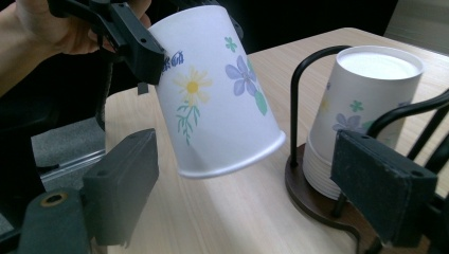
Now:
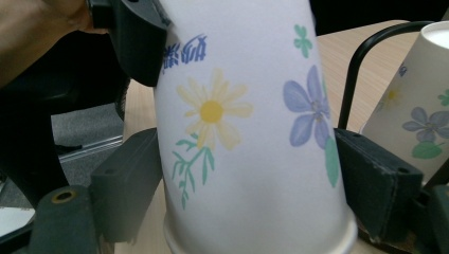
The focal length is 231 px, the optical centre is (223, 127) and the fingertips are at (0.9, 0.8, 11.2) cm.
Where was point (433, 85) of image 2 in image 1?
[346, 97]
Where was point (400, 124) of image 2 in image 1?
[331, 126]
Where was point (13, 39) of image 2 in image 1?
[0, 66]
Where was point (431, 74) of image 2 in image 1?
[344, 89]
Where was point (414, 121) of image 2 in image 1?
[339, 123]
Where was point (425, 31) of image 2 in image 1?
[339, 56]
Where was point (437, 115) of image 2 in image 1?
[352, 119]
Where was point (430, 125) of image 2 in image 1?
[349, 126]
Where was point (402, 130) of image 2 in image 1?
[333, 131]
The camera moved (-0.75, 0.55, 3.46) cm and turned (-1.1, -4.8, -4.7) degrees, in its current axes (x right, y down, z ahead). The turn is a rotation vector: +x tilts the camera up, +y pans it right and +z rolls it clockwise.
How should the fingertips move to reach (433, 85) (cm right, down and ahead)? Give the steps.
In image 1: (346, 97)
Lens distortion: small
Corrected for the turn = (346, 97) rotated by (1.1, 4.8, 4.7) degrees = (375, 102)
Disparity in x = 375 - 433 = -58 px
Pixels from centre = 375 - 223 = 152 px
Depth = (focal length × move right - pixels from centre × move ahead) / disparity = (231 × (-0.75) - 152 × 3.46) / (-58) = (-173.25 - 525.92) / (-58) = -699.17 / (-58) = 12.1 cm
Right of the camera = (x - centre x) × depth / focal length = (433 - 223) × 12.1 / 231 = 11.0 cm
Down from the camera = (y - centre y) × depth / focal length = (85 - 127) × 12.1 / 231 = -2.2 cm
From the fingertips = (right, down, depth) - fingertips = (11.0, -2.2, 12.1) - (0.9, 0.8, 11.2) = (10.1, -3.0, 0.9) cm
Would closing now pinch that exact spot? no
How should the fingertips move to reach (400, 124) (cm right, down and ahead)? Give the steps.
In image 1: (331, 126)
Lens distortion: small
Corrected for the turn = (331, 126) rotated by (1.1, 4.8, 4.7) degrees = (355, 131)
Disparity in x = 355 - 400 = -45 px
Pixels from centre = 355 - 223 = 132 px
Depth = (focal length × move right - pixels from centre × move ahead) / disparity = (231 × (-0.75) - 132 × 3.46) / (-45) = (-173.25 - 456.72) / (-45) = -629.97 / (-45) = 14.0 cm
Right of the camera ≈ 10.9 cm
Down from the camera ≈ -0.2 cm
From the fingertips = (right, down, depth) - fingertips = (10.9, -0.2, 14.0) - (0.9, 0.8, 11.2) = (10.0, -1.0, 2.8) cm
Would closing now pinch that exact spot? no
